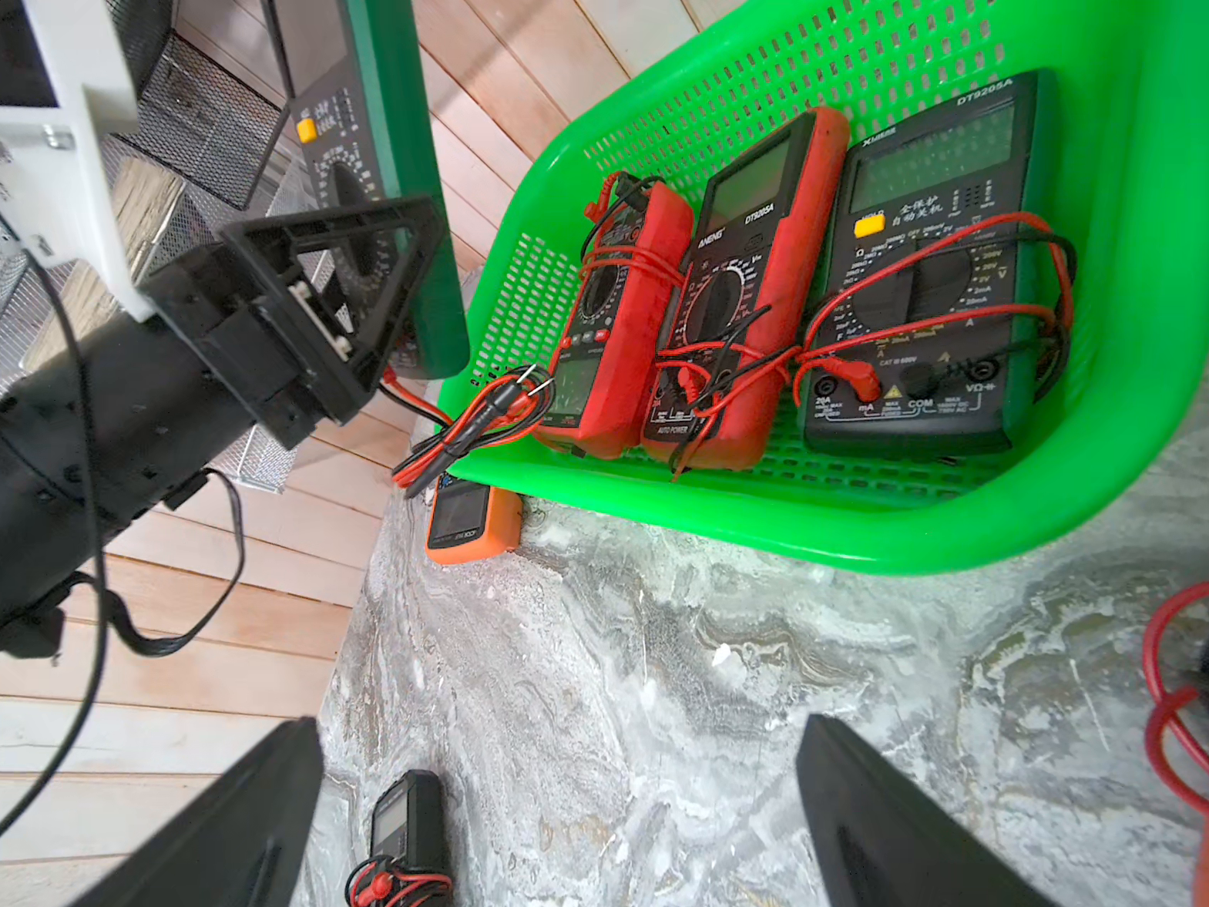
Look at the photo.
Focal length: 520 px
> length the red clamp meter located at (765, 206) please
Roughly 189mm.
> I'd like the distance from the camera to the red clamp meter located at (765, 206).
Roughly 282mm.
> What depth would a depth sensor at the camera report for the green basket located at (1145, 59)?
Roughly 146mm.
